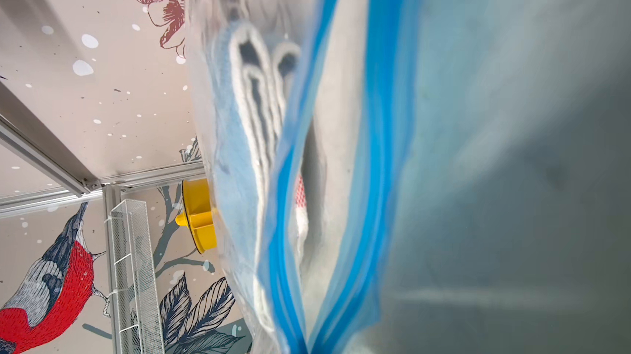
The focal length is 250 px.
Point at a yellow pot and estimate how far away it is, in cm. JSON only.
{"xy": [197, 217], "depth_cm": 51.1}
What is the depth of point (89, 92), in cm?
51.1
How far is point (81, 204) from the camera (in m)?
0.729
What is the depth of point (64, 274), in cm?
66.7
